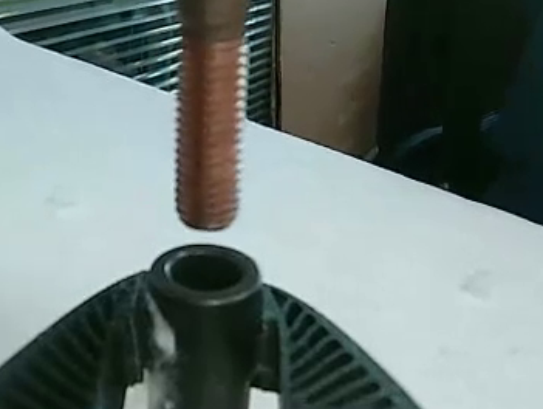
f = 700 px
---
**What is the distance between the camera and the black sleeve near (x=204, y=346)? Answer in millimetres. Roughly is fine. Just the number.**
119

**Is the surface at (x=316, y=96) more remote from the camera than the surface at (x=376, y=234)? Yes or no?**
yes

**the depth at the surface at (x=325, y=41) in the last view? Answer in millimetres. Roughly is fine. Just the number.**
1229

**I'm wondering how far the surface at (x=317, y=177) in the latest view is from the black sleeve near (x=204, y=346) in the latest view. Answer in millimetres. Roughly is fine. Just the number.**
357

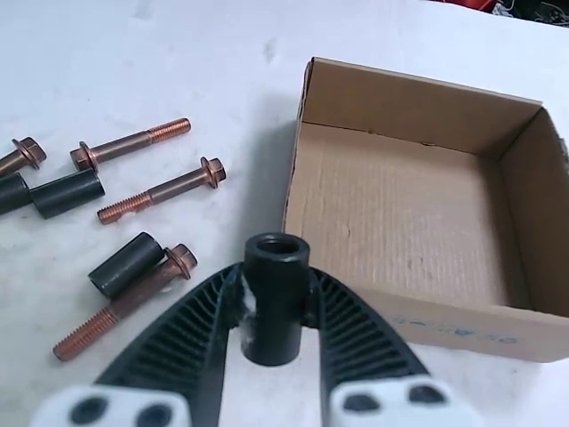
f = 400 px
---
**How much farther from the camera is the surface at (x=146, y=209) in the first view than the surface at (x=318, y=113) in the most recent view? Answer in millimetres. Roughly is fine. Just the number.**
146

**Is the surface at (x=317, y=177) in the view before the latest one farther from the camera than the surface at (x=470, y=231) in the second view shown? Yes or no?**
yes

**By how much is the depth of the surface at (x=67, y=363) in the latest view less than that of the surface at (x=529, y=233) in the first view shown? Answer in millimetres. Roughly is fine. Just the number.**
252

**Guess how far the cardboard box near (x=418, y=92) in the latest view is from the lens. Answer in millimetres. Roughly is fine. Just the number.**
245

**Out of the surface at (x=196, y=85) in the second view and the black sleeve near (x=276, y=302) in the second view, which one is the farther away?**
surface at (x=196, y=85) in the second view

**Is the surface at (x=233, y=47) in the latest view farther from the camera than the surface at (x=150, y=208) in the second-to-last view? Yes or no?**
no

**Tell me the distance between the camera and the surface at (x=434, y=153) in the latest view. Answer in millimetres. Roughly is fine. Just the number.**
274

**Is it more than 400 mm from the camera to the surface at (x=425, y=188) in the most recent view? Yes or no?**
no

